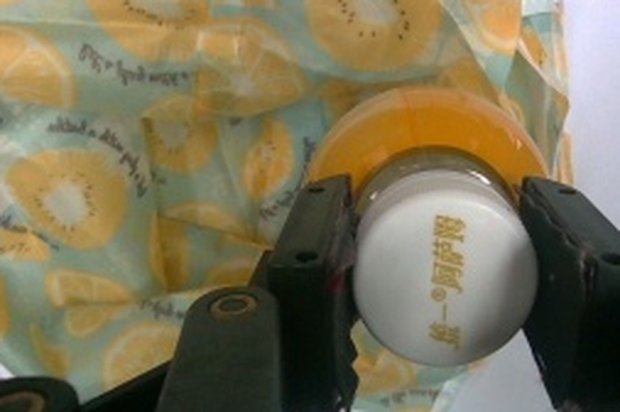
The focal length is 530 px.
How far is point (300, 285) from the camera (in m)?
0.077
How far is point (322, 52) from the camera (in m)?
0.196
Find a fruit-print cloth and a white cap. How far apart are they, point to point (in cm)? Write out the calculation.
Fruit-print cloth: pixel (118, 82), depth ~ 19.7 cm
White cap: pixel (447, 270), depth ~ 8.8 cm
Difference in the image plane ~ 12.4 cm
Depth difference = 19.7 - 8.8 = 10.9 cm
Distance = sqrt(difference in the image plane**2 + depth difference**2) = sqrt(12.4**2 + 10.9**2) = 16.5 cm
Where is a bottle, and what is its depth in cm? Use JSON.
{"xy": [434, 155], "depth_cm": 11.4}
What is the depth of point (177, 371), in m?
0.061
